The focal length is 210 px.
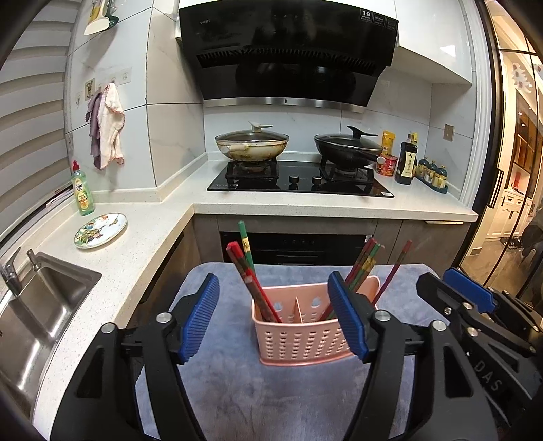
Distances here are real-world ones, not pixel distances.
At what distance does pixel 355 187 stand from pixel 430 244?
1.533 ft

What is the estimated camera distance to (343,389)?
24.2 centimetres

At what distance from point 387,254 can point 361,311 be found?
86.2 cm

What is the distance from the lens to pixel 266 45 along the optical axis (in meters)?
0.63

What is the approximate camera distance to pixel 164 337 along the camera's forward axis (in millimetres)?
68

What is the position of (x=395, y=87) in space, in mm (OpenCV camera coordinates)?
(757, -814, 916)

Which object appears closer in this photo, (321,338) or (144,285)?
(321,338)

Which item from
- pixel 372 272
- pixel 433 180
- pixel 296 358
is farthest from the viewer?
pixel 433 180

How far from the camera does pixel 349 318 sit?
7.8cm

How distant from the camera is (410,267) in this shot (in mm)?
487

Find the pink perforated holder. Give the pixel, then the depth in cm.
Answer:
[302, 326], 22.3 cm

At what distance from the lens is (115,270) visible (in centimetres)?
37.4

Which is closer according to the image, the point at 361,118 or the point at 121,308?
the point at 121,308

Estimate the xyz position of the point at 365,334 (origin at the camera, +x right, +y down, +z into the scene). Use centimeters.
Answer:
(3.6, 4.4, 6.6)

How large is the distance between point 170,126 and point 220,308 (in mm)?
710

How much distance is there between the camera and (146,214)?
60.4 cm

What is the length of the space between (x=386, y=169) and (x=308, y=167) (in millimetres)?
445

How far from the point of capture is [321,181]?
2.832 ft
